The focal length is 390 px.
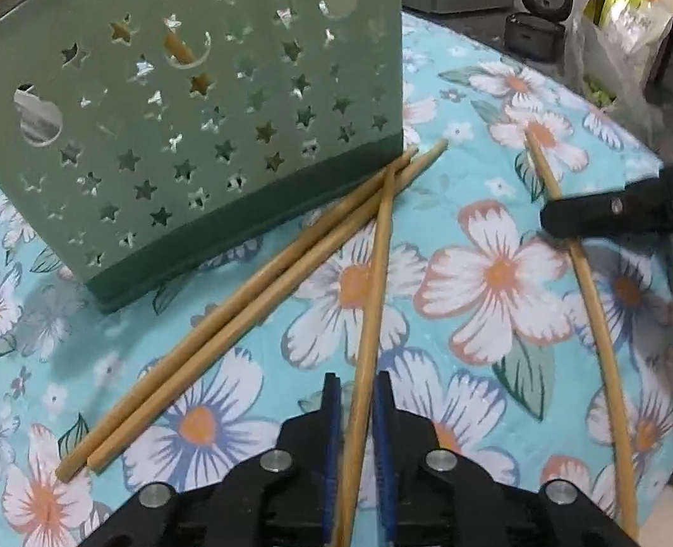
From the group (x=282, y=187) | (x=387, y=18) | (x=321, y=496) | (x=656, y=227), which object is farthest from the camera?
(x=282, y=187)

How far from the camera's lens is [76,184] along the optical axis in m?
0.126

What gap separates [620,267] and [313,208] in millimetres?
156

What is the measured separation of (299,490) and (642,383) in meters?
0.148

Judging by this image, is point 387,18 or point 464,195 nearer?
point 387,18

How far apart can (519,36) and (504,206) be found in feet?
5.331

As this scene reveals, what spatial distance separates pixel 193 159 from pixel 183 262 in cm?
5.4

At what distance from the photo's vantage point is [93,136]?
118 millimetres

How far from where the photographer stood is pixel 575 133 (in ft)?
0.694

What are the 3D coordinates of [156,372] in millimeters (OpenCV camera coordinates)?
(-74, 39, 143)

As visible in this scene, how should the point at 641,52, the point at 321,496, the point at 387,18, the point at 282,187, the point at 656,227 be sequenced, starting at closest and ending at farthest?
the point at 321,496, the point at 656,227, the point at 387,18, the point at 282,187, the point at 641,52

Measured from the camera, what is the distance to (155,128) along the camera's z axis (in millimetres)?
130

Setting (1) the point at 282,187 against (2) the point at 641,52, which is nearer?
(1) the point at 282,187

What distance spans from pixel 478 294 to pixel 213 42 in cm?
14.2

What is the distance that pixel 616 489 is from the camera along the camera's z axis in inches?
4.03

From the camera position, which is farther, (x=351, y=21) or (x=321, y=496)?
(x=351, y=21)

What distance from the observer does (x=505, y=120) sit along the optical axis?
220mm

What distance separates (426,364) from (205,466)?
9.0cm

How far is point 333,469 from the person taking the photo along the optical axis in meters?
0.081

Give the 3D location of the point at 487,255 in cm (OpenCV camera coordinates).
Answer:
(6.7, -0.9, 16.4)

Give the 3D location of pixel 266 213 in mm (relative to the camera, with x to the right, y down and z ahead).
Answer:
(-34, -29, 186)

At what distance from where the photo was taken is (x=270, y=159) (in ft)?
0.555

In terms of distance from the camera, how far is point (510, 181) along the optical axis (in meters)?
0.190
